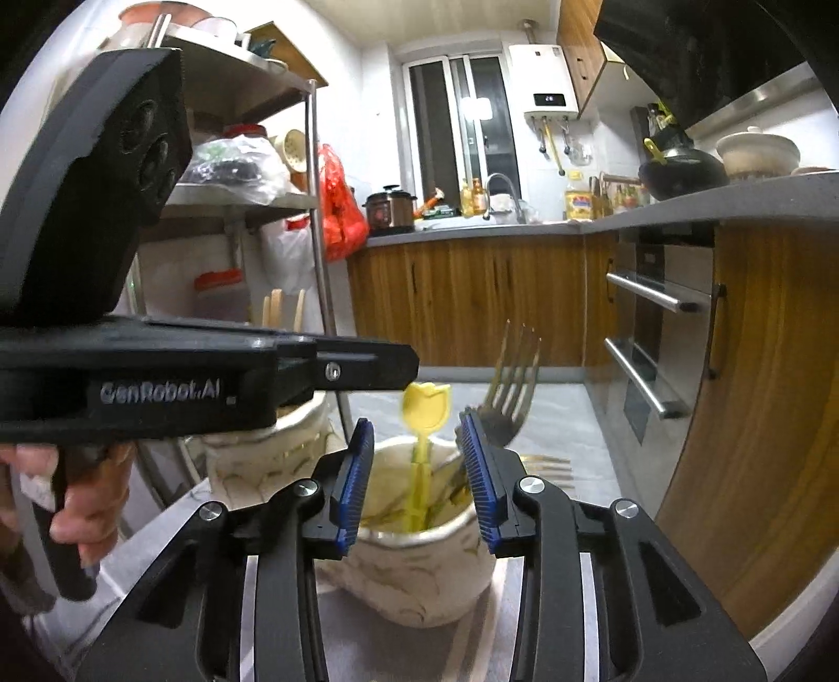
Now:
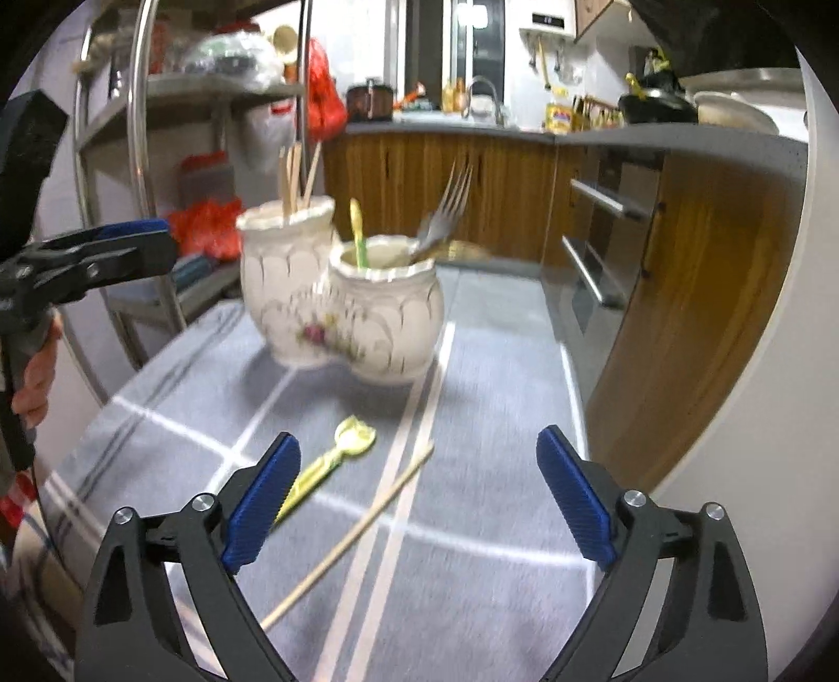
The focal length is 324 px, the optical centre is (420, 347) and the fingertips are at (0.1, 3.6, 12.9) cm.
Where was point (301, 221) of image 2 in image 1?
[276, 432]
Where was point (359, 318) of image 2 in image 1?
[376, 582]
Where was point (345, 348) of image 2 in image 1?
[358, 598]
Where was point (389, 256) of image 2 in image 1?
[414, 480]
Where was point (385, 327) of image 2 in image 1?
[413, 594]
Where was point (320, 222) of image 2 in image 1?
[301, 427]
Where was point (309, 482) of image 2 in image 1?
out of view
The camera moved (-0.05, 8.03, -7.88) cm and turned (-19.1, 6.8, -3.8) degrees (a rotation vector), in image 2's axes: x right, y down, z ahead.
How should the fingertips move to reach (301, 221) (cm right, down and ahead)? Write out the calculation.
In image 1: (276, 432)
Lens distortion: too large to triangulate
Depth by eye ≈ 20.3 cm
Right of the camera ≈ -8.3 cm
Down from the camera ≈ -8.8 cm
From the fingertips = (right, down, depth) - fingertips = (-8.3, -8.8, 20.3) - (0.1, 3.6, 12.9) = (-8.4, -12.4, 7.4) cm
Between the fingers? no
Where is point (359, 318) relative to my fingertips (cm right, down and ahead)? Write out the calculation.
In image 1: (376, 582)
Lens distortion: too large to triangulate
Depth by eye ≈ 21.9 cm
Right of the camera = (x - centre x) × depth / focal length = (359 - 420) × 21.9 / 324 = -4.1 cm
Down from the camera = (y - centre y) × depth / focal length = (318 - 347) × 21.9 / 324 = -2.0 cm
From the fingertips = (right, down, depth) - fingertips = (-4.1, -2.0, 21.9) - (0.1, 3.6, 12.9) = (-4.2, -5.6, 9.0) cm
Between the fingers? no
